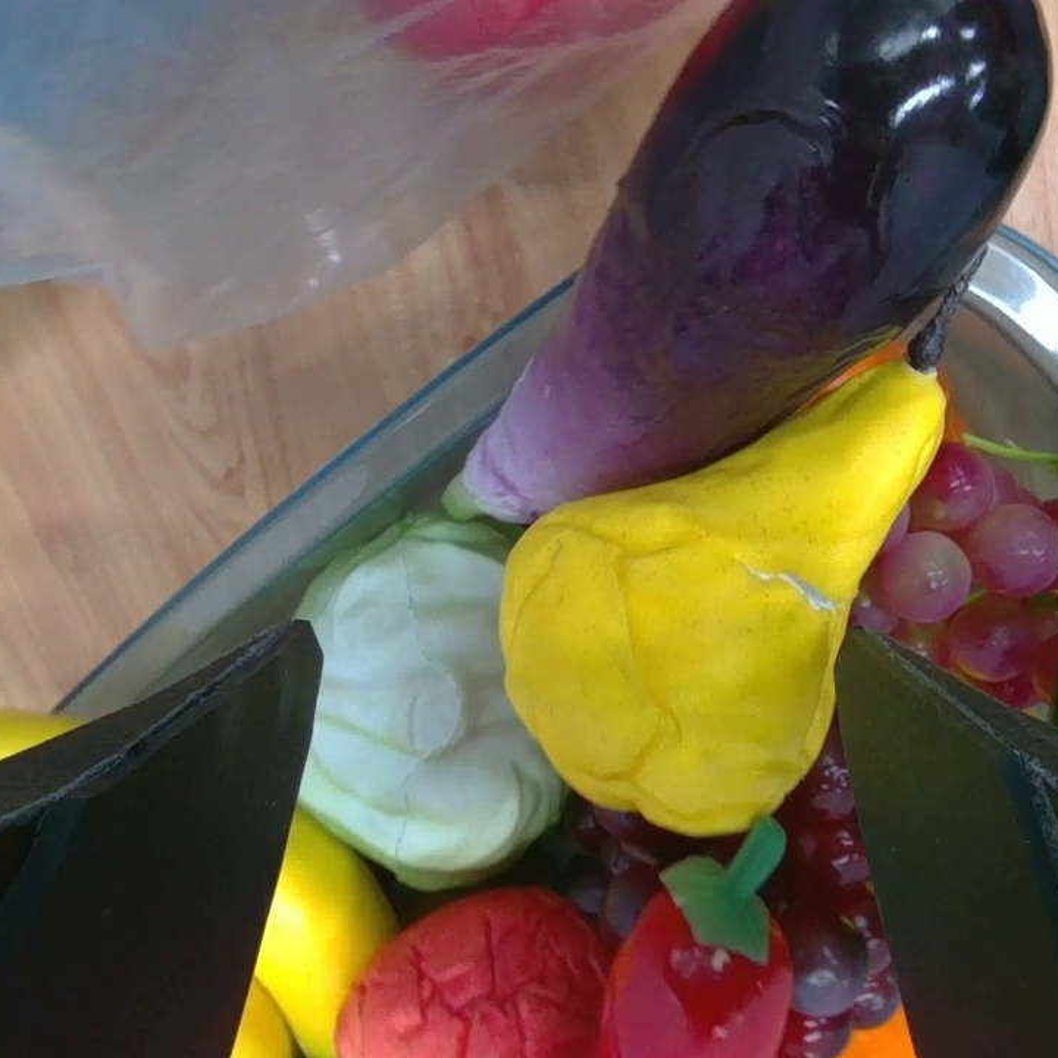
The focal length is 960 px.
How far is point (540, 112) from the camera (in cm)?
25.6
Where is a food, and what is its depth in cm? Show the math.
Location: (691, 619)
Opposite edges: (559, 507), (847, 619)
Apparent span = √((847 - 559)² + (619 - 507)²) = 309 px
Actual span ≈ 5.1 cm
Depth = focal length × actual span / apparent span = 960 × 5.1 / 309 = 15.8 cm
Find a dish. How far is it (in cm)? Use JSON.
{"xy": [282, 553], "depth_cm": 23.2}
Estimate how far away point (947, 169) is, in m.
0.109
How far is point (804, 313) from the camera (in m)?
0.124
